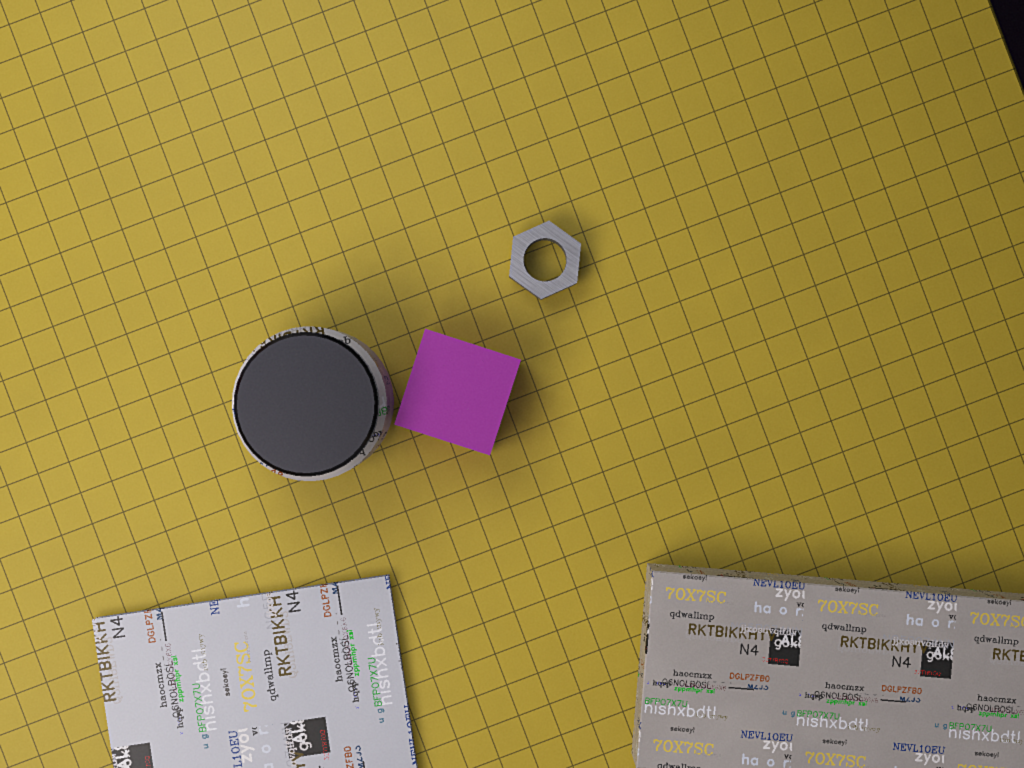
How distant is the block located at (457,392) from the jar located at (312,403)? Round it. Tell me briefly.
Roughly 3 in in a straight line.

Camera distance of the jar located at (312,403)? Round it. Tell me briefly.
Somewhere near 43 in.

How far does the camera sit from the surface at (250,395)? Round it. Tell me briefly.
Roughly 43 in from the viewpoint.

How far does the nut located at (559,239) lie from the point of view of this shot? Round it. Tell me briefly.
It's about 46 in away.

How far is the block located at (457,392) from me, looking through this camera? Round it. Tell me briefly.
Its depth is about 45 in.

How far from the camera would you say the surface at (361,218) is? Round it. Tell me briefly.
Roughly 47 in from the viewpoint.

